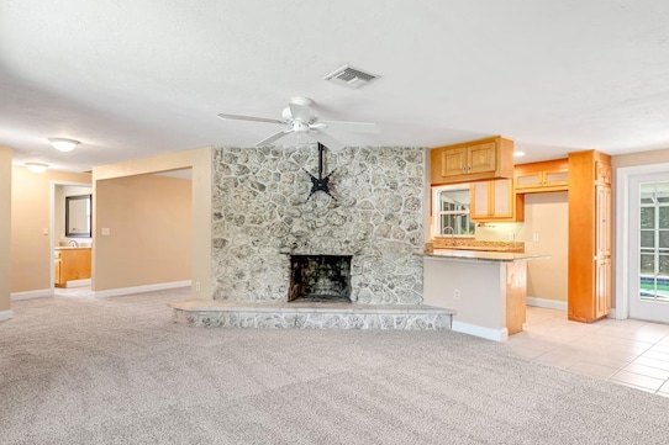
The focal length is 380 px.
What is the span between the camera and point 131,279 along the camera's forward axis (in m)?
7.66

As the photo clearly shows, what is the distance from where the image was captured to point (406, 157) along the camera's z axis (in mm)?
5122

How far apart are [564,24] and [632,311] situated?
5.04 metres

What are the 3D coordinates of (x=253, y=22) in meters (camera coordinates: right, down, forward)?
(-0.43, -1.08, 2.12)

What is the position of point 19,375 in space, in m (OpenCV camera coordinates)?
(-2.71, 1.32, 3.39)

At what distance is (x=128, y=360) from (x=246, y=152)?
9.66 feet

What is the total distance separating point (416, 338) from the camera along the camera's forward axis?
437 cm

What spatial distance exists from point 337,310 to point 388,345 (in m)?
0.93

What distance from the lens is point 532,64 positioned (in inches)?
98.9

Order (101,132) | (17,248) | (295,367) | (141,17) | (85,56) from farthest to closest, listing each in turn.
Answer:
(17,248) → (101,132) → (295,367) → (85,56) → (141,17)

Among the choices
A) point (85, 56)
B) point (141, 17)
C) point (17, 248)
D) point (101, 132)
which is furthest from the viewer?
point (17, 248)

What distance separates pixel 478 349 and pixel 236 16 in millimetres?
3691

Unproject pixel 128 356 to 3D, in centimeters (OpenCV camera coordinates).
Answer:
(-202, 134, 384)

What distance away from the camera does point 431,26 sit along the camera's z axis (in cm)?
208

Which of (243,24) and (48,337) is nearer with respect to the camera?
(243,24)

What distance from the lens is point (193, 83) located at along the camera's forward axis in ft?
9.89

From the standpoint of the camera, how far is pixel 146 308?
617cm

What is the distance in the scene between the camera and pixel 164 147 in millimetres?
5499

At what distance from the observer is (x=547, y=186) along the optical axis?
5.73 m

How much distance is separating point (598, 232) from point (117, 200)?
26.8ft

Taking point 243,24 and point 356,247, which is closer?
point 243,24

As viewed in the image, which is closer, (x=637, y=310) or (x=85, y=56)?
(x=85, y=56)

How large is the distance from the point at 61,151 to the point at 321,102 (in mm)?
4225
